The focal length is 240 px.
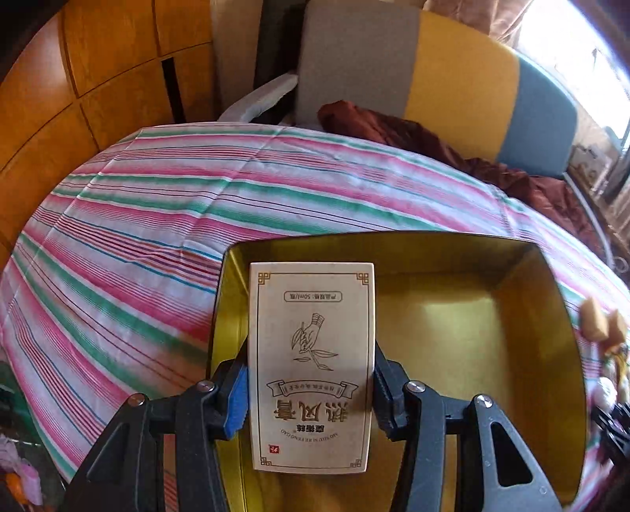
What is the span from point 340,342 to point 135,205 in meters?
0.297

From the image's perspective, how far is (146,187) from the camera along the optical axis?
257 mm

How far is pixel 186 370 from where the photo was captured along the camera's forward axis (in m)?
0.147

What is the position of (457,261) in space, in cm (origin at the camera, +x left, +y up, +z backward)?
(-12.5, 1.1, -17.7)

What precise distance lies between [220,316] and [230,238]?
106 mm

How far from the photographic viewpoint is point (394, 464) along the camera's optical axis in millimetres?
115

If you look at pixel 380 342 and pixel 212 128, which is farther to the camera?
pixel 212 128

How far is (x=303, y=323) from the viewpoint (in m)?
0.096

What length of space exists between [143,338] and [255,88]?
0.990m

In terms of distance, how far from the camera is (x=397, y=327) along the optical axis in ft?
0.546

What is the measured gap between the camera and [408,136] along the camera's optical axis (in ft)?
1.193

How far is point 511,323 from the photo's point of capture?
0.164m

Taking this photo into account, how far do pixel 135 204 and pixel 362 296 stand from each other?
0.298 meters

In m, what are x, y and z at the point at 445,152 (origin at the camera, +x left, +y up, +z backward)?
(-0.237, 0.213, -0.334)

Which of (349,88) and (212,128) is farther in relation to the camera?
(349,88)

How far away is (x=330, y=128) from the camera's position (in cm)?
35.1

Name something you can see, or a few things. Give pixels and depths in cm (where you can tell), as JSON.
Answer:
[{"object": "striped cloth", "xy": [149, 244], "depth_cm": 20.5}, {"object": "tan card box", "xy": [311, 366], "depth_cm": 8.9}, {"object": "gold tray", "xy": [523, 338]}]

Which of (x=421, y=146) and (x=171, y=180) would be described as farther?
(x=421, y=146)
